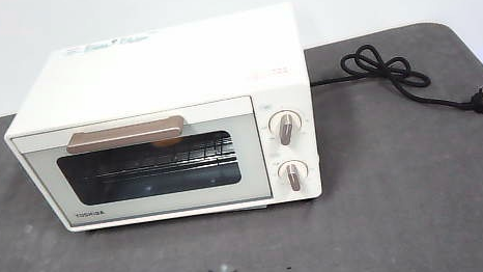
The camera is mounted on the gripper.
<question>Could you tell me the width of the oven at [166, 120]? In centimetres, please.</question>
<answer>35.6</answer>
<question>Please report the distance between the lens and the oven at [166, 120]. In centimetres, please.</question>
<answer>51.9</answer>
